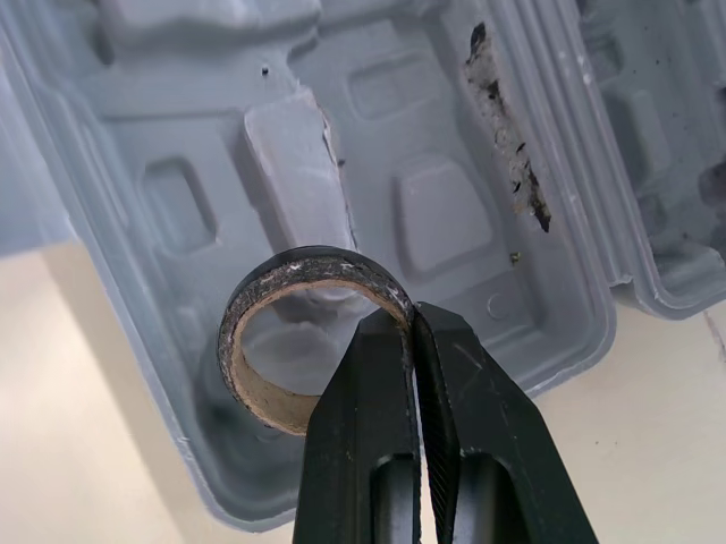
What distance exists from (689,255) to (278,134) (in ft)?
0.409

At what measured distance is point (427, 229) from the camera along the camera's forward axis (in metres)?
0.123

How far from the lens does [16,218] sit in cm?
9.2

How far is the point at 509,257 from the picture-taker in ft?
0.419

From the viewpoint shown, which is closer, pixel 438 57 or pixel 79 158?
pixel 79 158

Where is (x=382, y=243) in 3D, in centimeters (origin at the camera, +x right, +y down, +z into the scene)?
(0.4, -0.8, 12.0)

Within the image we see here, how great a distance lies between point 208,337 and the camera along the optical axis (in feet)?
0.363

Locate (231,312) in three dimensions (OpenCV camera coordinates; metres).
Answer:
(-0.027, 0.008, 0.089)

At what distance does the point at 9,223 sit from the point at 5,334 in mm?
38

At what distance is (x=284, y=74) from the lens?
11.3 cm

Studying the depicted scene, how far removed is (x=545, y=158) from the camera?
11.9cm

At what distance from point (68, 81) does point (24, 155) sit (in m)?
0.022

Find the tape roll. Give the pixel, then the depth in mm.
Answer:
(270, 297), 85 mm

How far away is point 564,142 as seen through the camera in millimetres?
118

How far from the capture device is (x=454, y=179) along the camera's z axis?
0.406 ft
